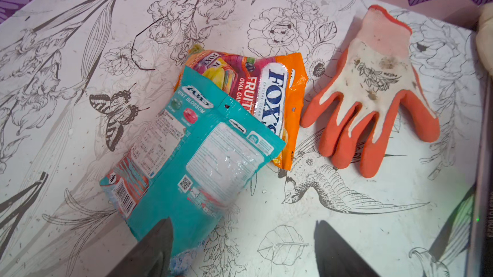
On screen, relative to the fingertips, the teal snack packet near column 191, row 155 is higher.
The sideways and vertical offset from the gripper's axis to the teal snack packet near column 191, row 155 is 4.8 cm left and 2.7 cm down.
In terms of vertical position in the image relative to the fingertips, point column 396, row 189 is further up.
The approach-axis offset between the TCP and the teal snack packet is 9.7 cm.
